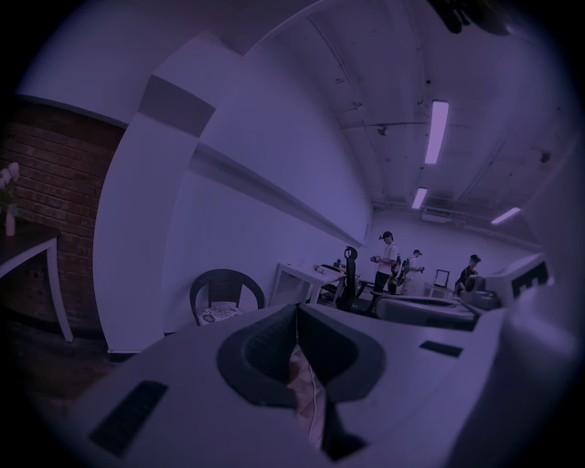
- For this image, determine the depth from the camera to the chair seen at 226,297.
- 3.4 feet
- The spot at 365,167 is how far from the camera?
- 9.7 feet
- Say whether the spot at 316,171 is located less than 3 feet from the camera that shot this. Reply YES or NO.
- NO
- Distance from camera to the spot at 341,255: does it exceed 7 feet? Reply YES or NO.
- YES
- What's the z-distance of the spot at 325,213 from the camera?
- 6.5 feet
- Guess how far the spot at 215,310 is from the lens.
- 2.8 feet
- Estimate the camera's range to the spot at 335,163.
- 6.6 feet
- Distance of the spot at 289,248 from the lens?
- 5.6 feet
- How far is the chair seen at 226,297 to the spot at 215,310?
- 0.6 feet
